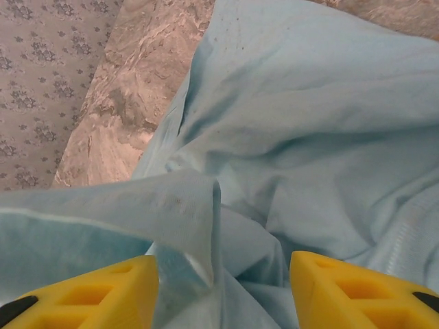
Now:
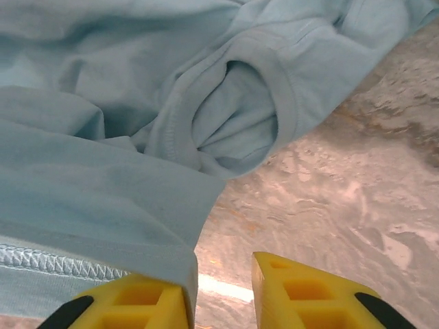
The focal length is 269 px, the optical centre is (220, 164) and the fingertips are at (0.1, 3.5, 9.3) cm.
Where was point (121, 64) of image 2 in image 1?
[325, 181]
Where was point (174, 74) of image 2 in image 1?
[394, 197]
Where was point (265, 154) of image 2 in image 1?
out of view
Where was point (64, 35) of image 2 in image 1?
[266, 151]
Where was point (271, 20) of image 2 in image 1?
out of view
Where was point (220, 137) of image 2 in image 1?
out of view
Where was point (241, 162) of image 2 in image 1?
out of view
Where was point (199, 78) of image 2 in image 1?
[437, 206]
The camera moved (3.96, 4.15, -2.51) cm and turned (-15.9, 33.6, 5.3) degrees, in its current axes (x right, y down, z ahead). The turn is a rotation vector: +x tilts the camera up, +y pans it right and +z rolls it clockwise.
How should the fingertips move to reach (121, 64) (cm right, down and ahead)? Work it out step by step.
Same point in image 1: (325, 181)
Lens distortion: small
Without the rotation = (325, 181) rotated by (15.9, -33.6, -5.3) degrees = (159, 102)
Parallax in x = 159 - 121 = 38 px
Pixels from centre = 159 - 220 = -61 px
Depth = (focal length · move right - pixels from centre · move ahead) / parallax = (269 · 3.96 - (-61) · (-2.51)) / 38 = (1065.24 - 153.11) / 38 = 912.13 / 38 = 24.0 cm
Right of the camera = (x - centre x) · depth / focal length = (121 - 220) · 24.0 / 269 = -8.8 cm
Down from the camera = (y - centre y) · depth / focal length = (64 - 164) · 24.0 / 269 = -8.9 cm
From the fingertips = (right, down, depth) - fingertips = (-8.8, -8.9, 24.0) - (0.1, 3.5, 9.3) = (-8.9, -12.4, 14.7) cm
Between the fingers? no
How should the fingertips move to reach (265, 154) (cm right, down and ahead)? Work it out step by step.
Same point in image 1: out of view, so can't triangulate
Depth ≈ 23.1 cm
Right of the camera = (x - centre x) · depth / focal length = (265 - 220) · 23.1 / 269 = 3.9 cm
Down from the camera = (y - centre y) · depth / focal length = (154 - 164) · 23.1 / 269 = -0.9 cm
From the fingertips = (right, down, depth) - fingertips = (3.9, -0.9, 23.1) - (0.1, 3.5, 9.3) = (3.8, -4.4, 13.8) cm
Between the fingers? no
